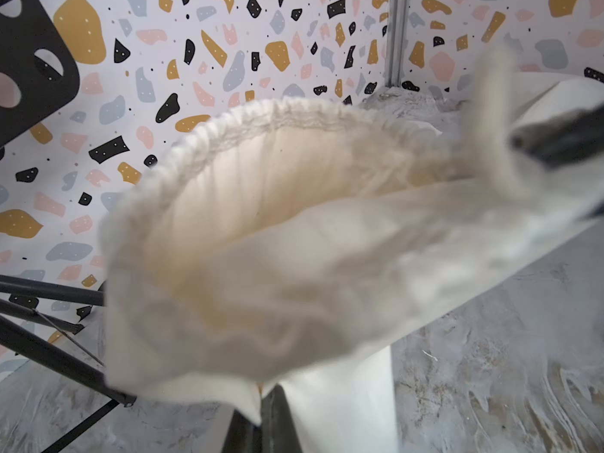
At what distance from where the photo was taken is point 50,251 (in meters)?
0.385

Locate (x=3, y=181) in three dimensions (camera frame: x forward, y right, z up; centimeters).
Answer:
(31.5, -37.4, 5.4)

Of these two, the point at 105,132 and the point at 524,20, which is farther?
the point at 524,20

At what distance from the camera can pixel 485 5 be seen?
612 millimetres

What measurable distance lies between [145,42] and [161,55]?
2.6 centimetres

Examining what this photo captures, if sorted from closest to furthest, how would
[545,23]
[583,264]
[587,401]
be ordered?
[587,401] < [583,264] < [545,23]

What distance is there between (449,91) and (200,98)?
1.917ft

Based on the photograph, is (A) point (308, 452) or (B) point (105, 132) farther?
(B) point (105, 132)

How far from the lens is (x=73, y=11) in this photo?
31.0 centimetres

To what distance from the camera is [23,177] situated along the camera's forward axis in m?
0.329

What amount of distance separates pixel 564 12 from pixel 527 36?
5.1 cm

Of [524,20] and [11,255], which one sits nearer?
[11,255]

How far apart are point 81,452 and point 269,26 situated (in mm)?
652

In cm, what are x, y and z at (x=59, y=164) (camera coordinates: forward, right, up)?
(35.3, -33.0, 7.9)

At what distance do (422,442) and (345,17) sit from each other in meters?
0.678

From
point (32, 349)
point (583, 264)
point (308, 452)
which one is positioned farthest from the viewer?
point (583, 264)

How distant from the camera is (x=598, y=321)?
374mm

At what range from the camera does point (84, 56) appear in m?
0.334

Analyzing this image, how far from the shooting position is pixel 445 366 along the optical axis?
1.164 feet

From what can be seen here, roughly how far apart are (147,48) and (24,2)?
202mm

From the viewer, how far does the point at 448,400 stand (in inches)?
13.11

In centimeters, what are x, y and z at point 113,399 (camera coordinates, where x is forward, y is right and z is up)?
(32.7, -23.7, -20.3)

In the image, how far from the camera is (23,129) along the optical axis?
0.196m
